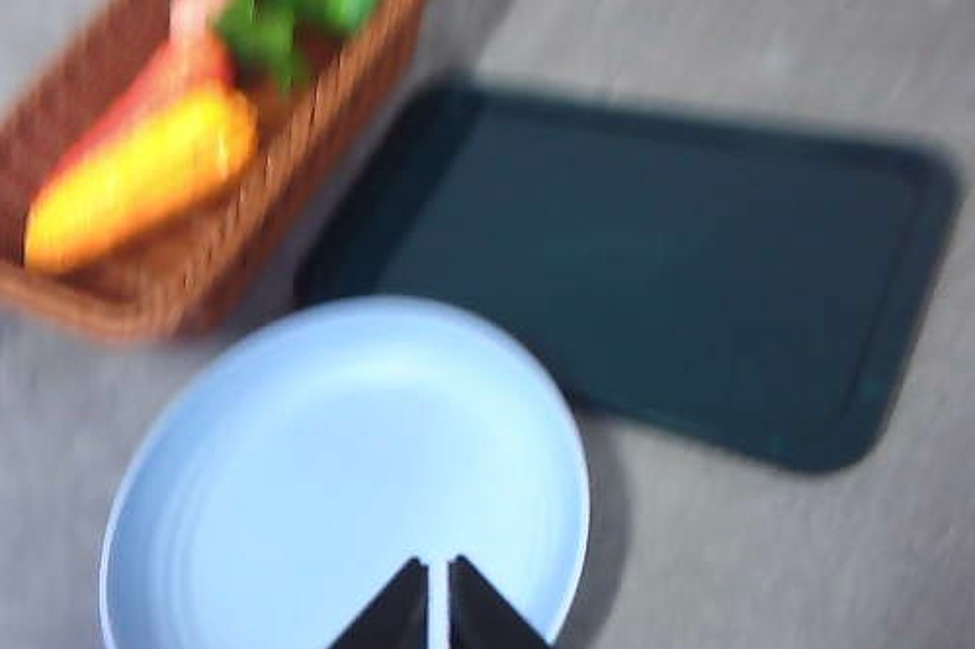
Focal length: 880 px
aligned with the black tray at 673,257 within 5 centimeters? Write 1 for yes and 0 for no.
0
Along the approach axis only, how far from the fingertips to the black tray at 673,257?
26.3 centimeters
